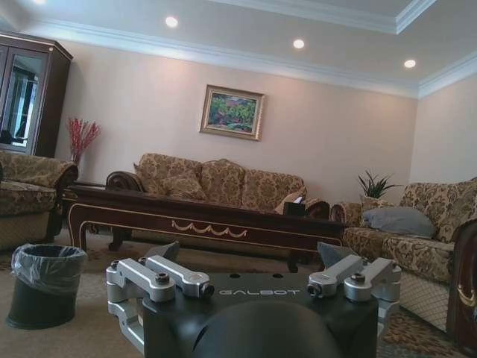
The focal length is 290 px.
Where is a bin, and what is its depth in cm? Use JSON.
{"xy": [44, 286], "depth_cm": 105.8}
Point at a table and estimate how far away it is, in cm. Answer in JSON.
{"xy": [202, 215], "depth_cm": 177.1}
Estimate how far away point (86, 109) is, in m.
3.812
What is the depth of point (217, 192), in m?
3.543
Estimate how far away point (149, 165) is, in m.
3.524
